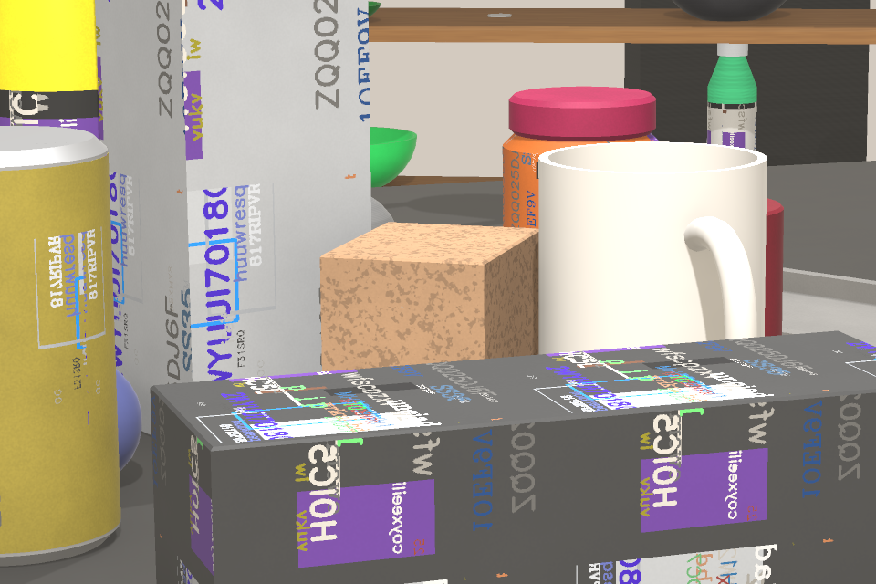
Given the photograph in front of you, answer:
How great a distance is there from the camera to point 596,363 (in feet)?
2.278

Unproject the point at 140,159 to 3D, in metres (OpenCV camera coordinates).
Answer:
(-0.102, -0.046, 0.889)

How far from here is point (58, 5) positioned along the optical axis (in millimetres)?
939

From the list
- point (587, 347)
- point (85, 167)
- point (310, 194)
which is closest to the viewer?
point (85, 167)

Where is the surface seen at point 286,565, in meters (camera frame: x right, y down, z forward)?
(-0.036, 0.065, 0.621)

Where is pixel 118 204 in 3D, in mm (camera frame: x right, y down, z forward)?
(-112, -31, 908)

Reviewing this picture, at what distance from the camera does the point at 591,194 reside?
818 millimetres

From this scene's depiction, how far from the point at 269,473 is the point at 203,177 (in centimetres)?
26.5

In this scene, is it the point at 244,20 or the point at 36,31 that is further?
the point at 36,31

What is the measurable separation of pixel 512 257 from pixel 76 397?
0.569 feet

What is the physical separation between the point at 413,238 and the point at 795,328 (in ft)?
0.806

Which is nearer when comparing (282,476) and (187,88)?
(282,476)

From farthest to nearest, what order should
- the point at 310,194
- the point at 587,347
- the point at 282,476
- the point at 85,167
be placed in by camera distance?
1. the point at 310,194
2. the point at 587,347
3. the point at 85,167
4. the point at 282,476

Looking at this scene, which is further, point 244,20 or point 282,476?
point 244,20

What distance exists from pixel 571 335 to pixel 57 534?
18.1 centimetres

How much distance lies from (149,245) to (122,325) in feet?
0.128

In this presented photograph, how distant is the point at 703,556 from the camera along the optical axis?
655mm

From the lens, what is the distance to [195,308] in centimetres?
87.1

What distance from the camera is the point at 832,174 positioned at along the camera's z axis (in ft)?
4.920

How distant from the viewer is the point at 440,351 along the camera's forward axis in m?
0.840

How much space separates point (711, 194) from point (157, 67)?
0.636 ft

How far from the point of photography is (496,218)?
1.359m

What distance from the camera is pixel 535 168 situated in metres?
0.993
